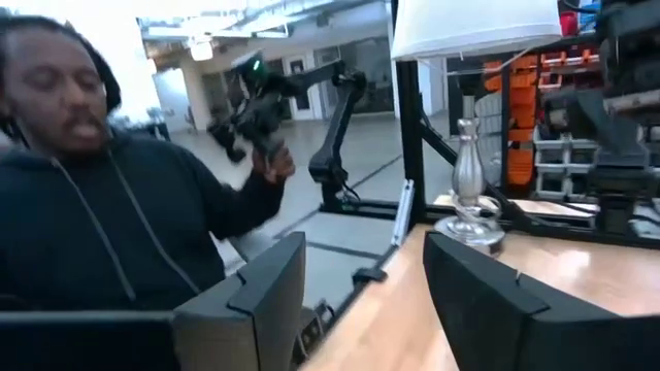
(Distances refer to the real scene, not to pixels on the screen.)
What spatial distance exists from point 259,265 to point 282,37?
242.59 inches

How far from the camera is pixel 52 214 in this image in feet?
1.565

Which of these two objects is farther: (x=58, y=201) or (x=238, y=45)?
(x=238, y=45)

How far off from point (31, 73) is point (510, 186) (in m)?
2.553

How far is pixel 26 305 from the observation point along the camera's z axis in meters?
0.456

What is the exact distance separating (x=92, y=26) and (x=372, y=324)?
4.688 meters

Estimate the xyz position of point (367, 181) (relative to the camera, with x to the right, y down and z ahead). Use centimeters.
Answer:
(38.4, -4.9, 353.3)

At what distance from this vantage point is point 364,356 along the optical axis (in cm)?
42.6

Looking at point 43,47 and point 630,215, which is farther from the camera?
point 630,215

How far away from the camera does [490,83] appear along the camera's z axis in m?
2.388

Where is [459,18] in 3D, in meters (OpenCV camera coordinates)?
(0.172, -0.226, 0.443)

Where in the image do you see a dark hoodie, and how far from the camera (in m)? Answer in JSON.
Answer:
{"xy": [93, 227], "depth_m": 0.503}

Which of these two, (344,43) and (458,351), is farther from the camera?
(344,43)

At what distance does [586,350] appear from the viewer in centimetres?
4.5

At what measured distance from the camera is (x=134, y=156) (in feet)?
1.892

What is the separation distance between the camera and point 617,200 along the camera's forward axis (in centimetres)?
56.5

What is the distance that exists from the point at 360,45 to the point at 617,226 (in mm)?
5377

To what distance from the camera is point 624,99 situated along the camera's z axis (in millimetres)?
346
